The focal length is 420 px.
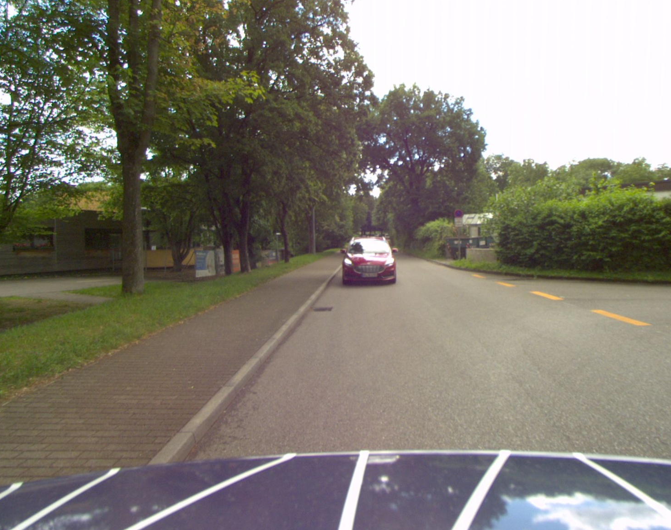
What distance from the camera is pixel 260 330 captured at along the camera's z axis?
24.6ft

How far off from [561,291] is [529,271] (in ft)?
13.1

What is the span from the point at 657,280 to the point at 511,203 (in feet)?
21.2

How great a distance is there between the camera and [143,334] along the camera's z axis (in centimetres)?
690

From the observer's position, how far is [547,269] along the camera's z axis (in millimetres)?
15339

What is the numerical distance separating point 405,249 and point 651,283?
35937 mm

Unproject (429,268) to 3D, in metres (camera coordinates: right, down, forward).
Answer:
(5.00, 0.19, 21.43)

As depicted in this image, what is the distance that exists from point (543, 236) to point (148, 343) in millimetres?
13980

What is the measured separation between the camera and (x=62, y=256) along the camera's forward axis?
26661 mm

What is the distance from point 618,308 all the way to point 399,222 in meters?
39.0

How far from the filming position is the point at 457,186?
1734 inches

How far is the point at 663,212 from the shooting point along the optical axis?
12.5m

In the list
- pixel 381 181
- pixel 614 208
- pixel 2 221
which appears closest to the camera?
pixel 614 208

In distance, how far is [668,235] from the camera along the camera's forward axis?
12119 mm

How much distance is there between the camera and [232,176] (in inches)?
641

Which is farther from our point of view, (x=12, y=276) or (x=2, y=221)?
(x=12, y=276)

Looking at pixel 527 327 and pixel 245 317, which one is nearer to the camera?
pixel 527 327

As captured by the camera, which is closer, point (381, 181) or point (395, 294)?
point (395, 294)

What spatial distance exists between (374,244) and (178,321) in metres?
9.28

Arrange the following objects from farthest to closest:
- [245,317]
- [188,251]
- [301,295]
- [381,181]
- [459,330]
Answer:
[381,181] → [188,251] → [301,295] → [245,317] → [459,330]

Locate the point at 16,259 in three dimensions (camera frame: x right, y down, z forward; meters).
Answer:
(-17.50, -0.38, 24.44)

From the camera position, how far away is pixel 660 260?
1247cm

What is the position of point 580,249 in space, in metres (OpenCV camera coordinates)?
(8.75, -0.56, 14.12)
